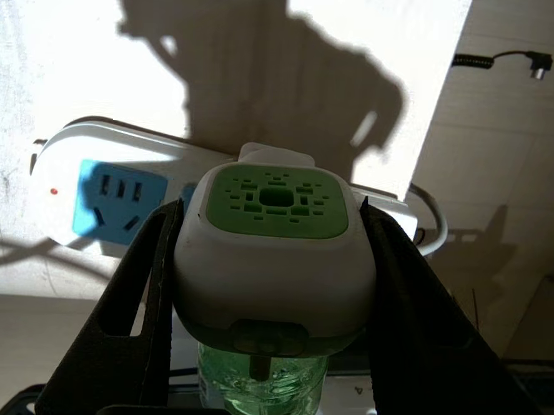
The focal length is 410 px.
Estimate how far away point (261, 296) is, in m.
0.099
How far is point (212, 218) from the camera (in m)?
0.107
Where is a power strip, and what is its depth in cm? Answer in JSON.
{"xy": [112, 170], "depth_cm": 17.6}
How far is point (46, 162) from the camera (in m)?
0.175
